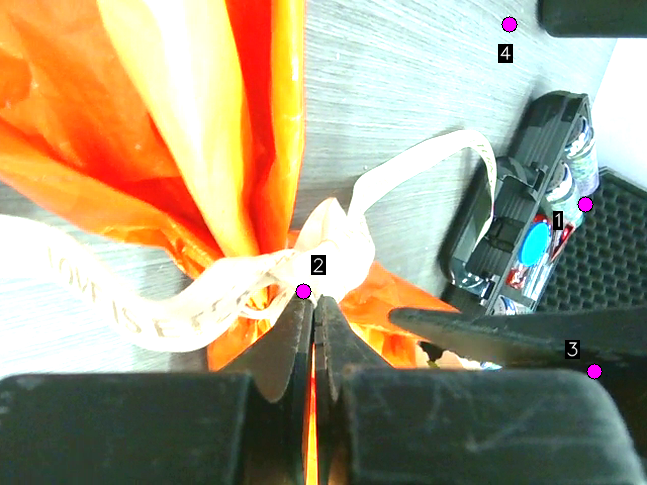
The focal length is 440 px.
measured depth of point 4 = 37.6 cm
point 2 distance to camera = 13.4 cm
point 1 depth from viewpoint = 63.6 cm
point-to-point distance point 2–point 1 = 63.8 cm
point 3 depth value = 16.8 cm
